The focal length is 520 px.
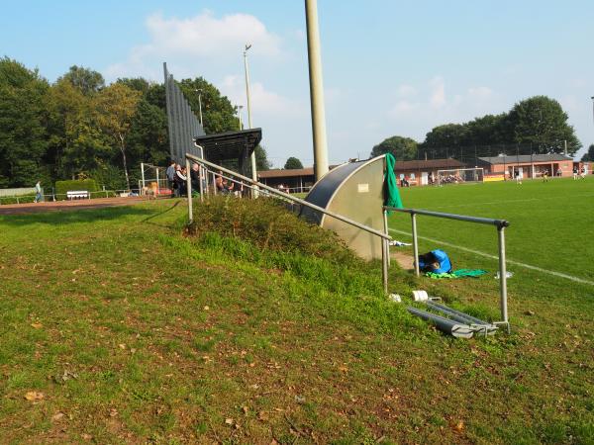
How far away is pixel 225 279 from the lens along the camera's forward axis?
19.8 feet

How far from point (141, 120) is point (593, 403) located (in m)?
70.6

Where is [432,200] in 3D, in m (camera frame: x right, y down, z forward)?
(8.28, -1.36, 31.81)

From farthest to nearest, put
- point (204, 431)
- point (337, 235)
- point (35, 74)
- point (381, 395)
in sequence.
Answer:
point (35, 74)
point (337, 235)
point (381, 395)
point (204, 431)

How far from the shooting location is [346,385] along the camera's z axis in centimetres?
405

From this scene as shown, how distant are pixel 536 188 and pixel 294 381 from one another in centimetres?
4048

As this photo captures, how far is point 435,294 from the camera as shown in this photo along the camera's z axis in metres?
7.10

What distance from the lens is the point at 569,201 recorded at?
24.3 meters

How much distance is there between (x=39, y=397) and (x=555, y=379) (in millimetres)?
3974

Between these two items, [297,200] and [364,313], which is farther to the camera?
[297,200]

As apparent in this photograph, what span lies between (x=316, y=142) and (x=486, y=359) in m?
7.17

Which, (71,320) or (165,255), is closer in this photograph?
(71,320)

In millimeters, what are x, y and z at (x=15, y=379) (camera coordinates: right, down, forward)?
(-1924, 1072, 3547)

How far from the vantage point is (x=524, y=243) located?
11.7 meters

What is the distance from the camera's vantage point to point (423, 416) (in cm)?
368

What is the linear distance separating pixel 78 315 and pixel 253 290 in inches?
74.1

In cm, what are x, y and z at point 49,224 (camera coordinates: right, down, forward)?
(-452, 5, 947)

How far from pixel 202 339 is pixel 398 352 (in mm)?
1763

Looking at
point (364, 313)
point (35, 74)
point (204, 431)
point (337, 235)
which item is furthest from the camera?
point (35, 74)

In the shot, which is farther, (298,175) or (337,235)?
(298,175)

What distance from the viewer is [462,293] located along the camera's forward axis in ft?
24.1

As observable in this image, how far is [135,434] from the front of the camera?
3.21m

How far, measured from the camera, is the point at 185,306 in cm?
525
